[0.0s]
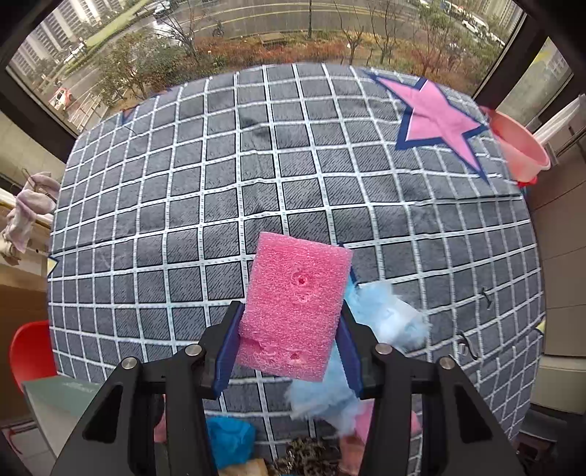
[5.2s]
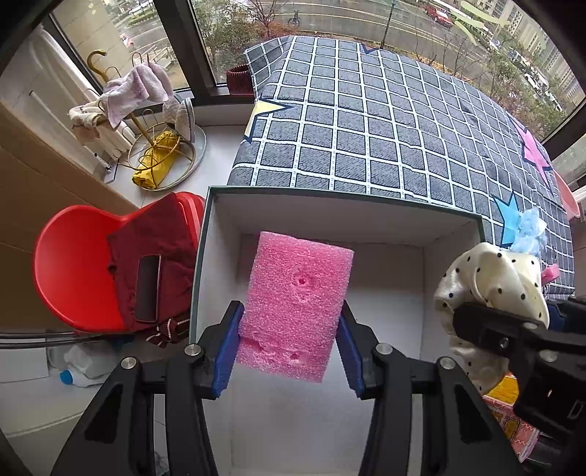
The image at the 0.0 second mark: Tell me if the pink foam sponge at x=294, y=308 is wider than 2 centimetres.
Yes
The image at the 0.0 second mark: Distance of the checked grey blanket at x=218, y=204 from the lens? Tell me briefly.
26.3 centimetres from the camera.
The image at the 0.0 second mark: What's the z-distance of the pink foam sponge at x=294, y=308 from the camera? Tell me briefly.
10.3 centimetres, roughly.
